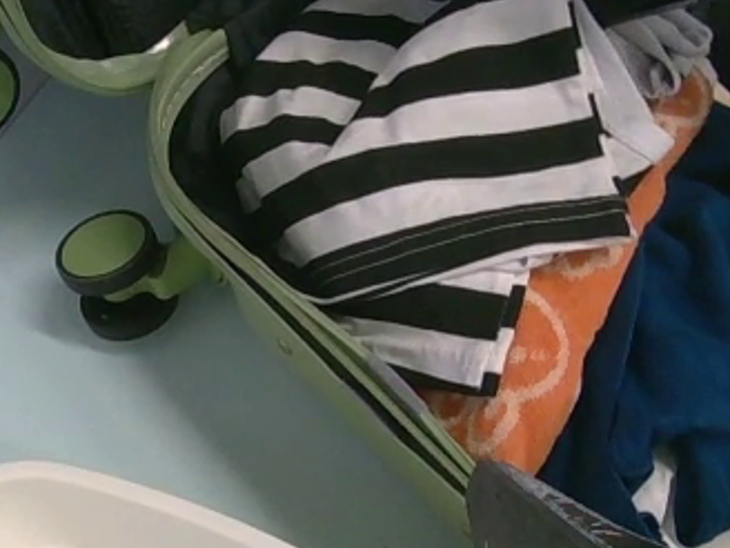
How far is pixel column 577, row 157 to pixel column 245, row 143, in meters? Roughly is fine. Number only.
0.16

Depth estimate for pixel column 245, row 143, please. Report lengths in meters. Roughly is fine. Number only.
0.43

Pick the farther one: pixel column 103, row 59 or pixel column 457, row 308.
pixel column 103, row 59

